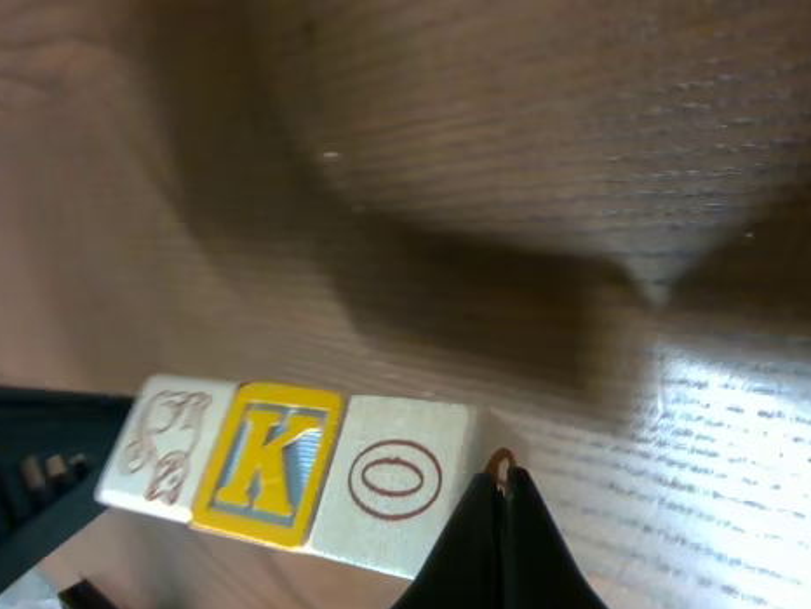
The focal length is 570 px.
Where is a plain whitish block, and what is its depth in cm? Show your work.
Position in the image: (148, 484)
Opposite edges: (140, 513), (188, 378)
Apparent span = sqrt((188 - 140)^2 + (513 - 378)^2) = 143 px
True span: about 2.9 cm
Distance = focal length * true span / apparent span = 570 * 2.9 / 143 = 11.6 cm
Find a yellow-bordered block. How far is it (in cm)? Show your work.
Position in the image: (268, 463)
Opposite edges: (244, 538), (290, 386)
Apparent span = sqrt((290 - 244)^2 + (538 - 386)^2) = 159 px
True span: about 2.9 cm
Distance = focal length * true span / apparent span = 570 * 2.9 / 159 = 10.4 cm
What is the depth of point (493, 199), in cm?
13.6
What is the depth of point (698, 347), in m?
0.11
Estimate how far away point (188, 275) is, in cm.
24.6
